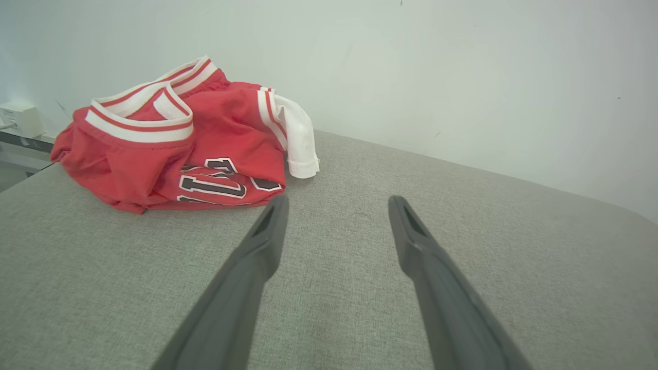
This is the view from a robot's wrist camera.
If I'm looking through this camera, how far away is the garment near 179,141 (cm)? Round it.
19 cm
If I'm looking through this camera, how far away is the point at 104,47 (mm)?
582 mm
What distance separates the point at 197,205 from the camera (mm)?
238 mm
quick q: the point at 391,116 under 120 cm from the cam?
yes
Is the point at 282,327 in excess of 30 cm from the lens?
no
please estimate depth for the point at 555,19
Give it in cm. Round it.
48 cm
